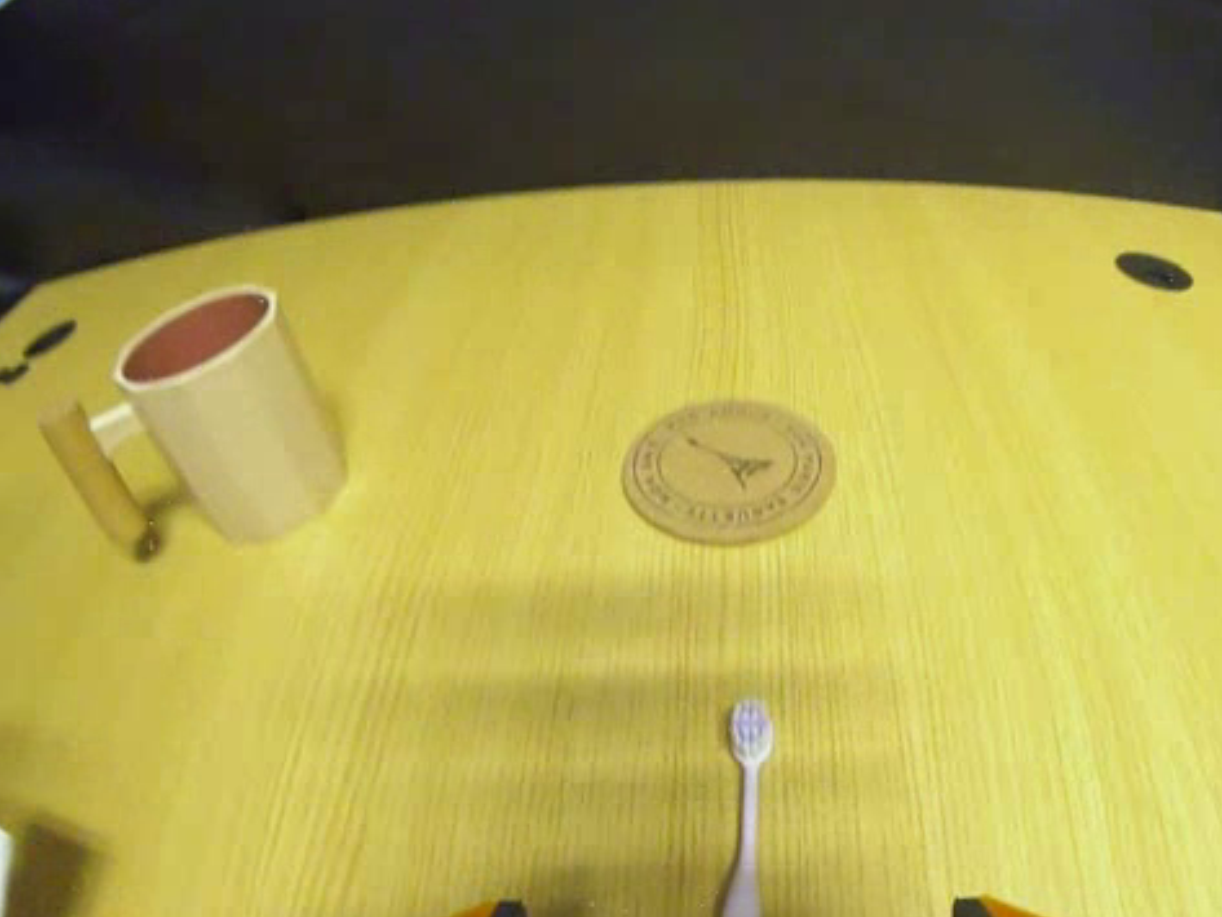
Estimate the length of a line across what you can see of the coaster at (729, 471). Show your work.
Actual size: about 9.2 cm
Edges: (623, 473), (833, 473)
Size in the image = 833 - 623 = 210 px
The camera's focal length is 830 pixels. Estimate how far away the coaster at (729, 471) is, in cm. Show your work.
Distance from the camera = focal length * actual size / size in the image = 830 * 9.2 / 210 = 36.4 cm
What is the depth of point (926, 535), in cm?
33.3
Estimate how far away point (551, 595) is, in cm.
32.0
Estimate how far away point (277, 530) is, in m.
0.345
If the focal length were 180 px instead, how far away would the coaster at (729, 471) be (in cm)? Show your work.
Distance from the camera = focal length * actual size / size in the image = 180 * 9.2 / 210 = 7.9 cm
